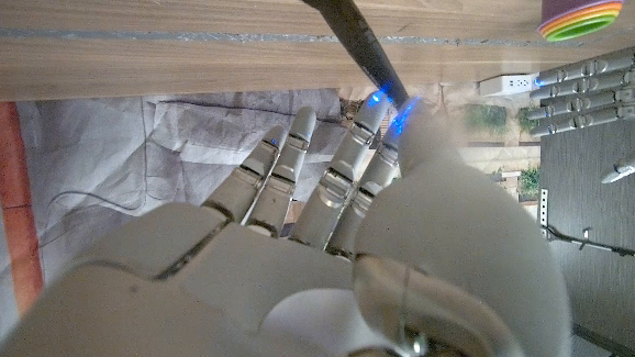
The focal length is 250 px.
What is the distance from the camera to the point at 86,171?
464 mm

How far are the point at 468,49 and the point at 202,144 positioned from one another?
21.84 inches

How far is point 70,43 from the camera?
262mm

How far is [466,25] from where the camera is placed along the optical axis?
35.2 cm

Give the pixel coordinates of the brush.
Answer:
[349, 32]

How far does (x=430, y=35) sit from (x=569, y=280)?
2303mm

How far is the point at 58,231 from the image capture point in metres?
0.45

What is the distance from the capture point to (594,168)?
1.54m

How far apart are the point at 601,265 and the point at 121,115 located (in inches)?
100.11

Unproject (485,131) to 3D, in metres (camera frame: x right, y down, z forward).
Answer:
(0.553, -0.144, 0.813)

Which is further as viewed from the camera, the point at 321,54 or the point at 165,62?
the point at 321,54

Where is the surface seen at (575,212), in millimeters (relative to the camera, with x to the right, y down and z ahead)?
(1749, 215, 1663)

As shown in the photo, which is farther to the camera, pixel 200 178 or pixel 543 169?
pixel 543 169

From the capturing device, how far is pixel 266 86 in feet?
1.72

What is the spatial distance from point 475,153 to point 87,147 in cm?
100.0

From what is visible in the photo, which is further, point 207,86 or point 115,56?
point 207,86

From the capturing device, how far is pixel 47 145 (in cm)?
44.4

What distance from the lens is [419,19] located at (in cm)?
31.2
